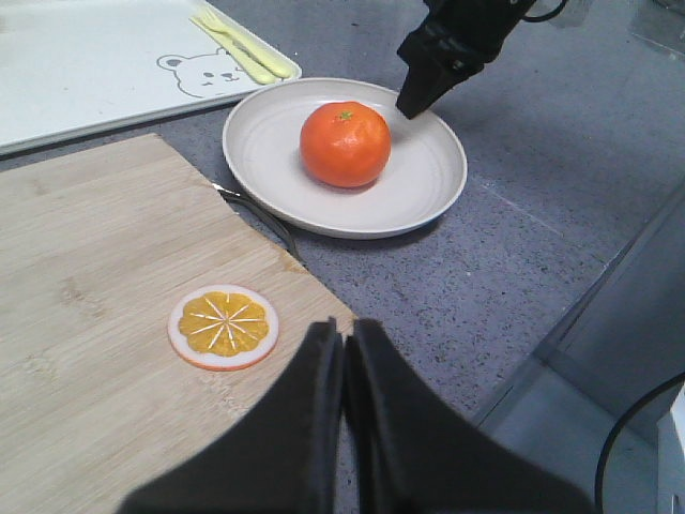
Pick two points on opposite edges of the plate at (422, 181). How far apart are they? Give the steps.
True size ≈ 19.8 cm
Edge pixels: (226, 158), (466, 158)
Size in the image = 466 - 226 = 240 px
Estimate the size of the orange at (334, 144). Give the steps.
True size ≈ 7.1 cm
Edge pixels: (300, 144), (390, 144)
Size in the image = 390 - 300 = 90 px
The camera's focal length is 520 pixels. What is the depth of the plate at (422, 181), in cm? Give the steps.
Depth = focal length × true size / size in the image = 520 × 19.8 / 240 = 42.9 cm
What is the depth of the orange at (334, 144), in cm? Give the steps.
Depth = focal length × true size / size in the image = 520 × 7.1 / 90 = 41.0 cm
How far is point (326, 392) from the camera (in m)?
0.092
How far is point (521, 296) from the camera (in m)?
0.377
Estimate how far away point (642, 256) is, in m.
1.100
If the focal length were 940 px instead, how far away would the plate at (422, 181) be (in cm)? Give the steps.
Depth = focal length × true size / size in the image = 940 × 19.8 / 240 = 77.5 cm
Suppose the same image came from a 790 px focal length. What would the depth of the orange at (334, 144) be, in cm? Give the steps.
Depth = focal length × true size / size in the image = 790 × 7.1 / 90 = 62.3 cm
